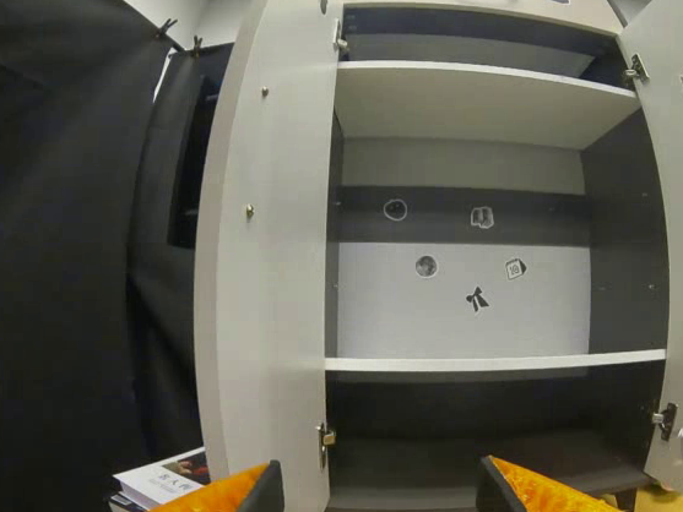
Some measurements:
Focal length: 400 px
[INFO] the surface at (253,457) z distance from camera: 20.4 cm.
[INFO] d(the surface at (255,387), the surface at (237,88)): 20.4 cm.
[INFO] the surface at (255,387) depth (from camera): 22.6 cm.
[INFO] distance camera to the surface at (237,88): 20.6 cm.
[INFO] distance camera to the surface at (644,292): 42.3 cm.
[INFO] the surface at (87,145) distance from the surface at (152,363): 61.5 cm.
[INFO] the surface at (152,363) distance from viewpoint: 86.4 cm.
[INFO] estimated depth of the surface at (483,238): 65.6 cm.
